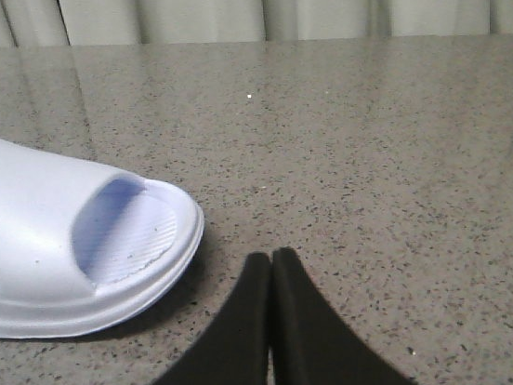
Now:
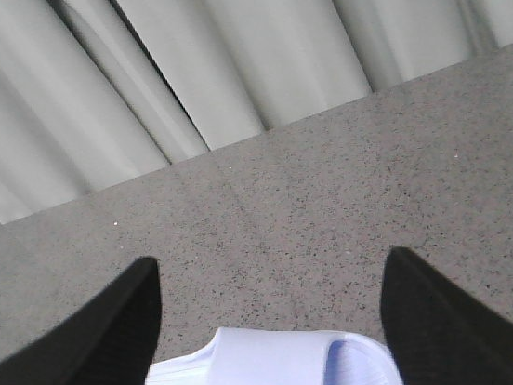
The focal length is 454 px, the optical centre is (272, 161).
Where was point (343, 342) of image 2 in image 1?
[142, 189]
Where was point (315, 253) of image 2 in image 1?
[148, 134]
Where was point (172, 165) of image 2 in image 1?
[18, 47]
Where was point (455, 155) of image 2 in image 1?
[326, 91]
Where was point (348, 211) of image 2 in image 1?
[200, 110]
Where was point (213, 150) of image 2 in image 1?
[73, 45]
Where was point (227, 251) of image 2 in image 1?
[41, 118]
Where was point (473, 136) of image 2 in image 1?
[348, 82]
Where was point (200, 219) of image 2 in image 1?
[24, 89]
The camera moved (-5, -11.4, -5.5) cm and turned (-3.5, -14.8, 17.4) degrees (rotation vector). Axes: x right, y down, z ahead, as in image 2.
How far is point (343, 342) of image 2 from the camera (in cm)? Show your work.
In image 1: (142, 189)
Lens distortion: small
Without the rotation = (142, 189) rotated by (3.5, 14.8, -17.4) degrees = (271, 180)
Parallax in y = 180 - 342 = -162 px
Pixels from centre = 180 - 161 = 19 px
Depth = (focal length × move down - pixels from centre × move ahead) / parallax = (454 × (-11.4) - 19 × (-5.5)) / (-162) = (-5175.6 - (-104.5)) / (-162) = -5071.1 / (-162) = 31.3 cm
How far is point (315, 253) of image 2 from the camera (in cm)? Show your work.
In image 1: (148, 134)
Lens distortion: small
Without the rotation = (148, 134) rotated by (3.5, 14.8, -17.4) degrees = (260, 128)
Parallax in y = 128 - 253 = -125 px
Pixels from centre = 128 - 161 = -33 px
Depth = (focal length × move down - pixels from centre × move ahead) / parallax = (454 × (-11.4) - (-33) × (-5.5)) / (-125) = (-5175.6 - 181.5) / (-125) = -5357.1 / (-125) = 42.9 cm
